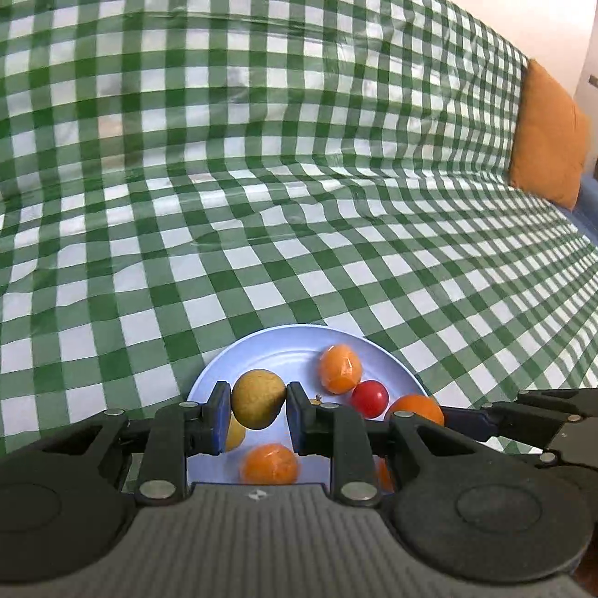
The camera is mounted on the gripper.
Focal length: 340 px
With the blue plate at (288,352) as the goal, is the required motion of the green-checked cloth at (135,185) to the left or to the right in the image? right
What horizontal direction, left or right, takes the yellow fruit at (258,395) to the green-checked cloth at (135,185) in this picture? left
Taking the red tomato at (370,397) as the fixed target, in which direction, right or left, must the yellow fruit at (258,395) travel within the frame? right
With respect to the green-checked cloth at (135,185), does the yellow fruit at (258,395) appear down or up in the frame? down
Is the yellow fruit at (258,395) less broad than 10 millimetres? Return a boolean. false
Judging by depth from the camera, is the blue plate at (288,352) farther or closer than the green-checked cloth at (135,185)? closer
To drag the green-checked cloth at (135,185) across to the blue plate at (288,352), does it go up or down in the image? down
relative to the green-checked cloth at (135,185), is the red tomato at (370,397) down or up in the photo down
